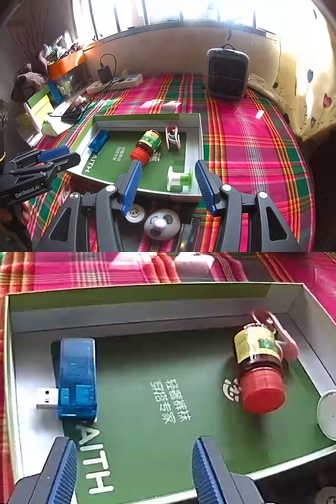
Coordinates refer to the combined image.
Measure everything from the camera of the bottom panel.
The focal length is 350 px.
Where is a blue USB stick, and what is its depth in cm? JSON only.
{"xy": [76, 376], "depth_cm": 19.7}
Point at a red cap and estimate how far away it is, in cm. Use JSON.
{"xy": [263, 392], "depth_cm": 19.5}
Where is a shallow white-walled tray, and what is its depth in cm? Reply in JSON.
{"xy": [133, 291], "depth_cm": 23.5}
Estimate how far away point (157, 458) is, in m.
0.186
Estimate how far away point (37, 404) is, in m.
0.191
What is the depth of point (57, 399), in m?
0.193
